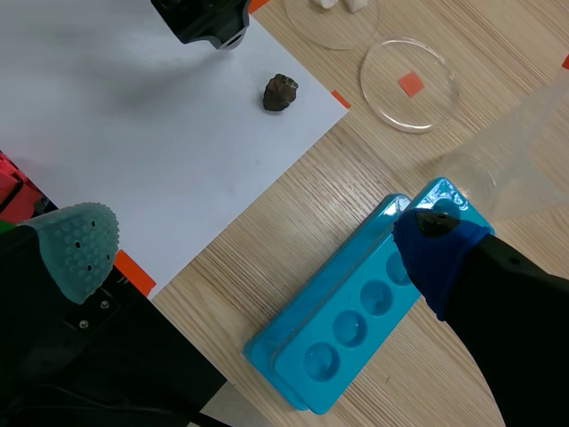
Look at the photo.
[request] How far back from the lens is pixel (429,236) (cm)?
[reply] Approx. 9.4 cm
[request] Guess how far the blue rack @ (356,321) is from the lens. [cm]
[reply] Approx. 21.2 cm
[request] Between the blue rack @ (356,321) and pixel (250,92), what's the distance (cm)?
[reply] Approx. 19.3 cm
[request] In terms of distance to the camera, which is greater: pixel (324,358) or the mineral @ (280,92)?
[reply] The mineral @ (280,92)
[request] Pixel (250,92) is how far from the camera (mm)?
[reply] Approx. 283 mm
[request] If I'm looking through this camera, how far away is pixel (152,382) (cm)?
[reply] Approx. 23.6 cm
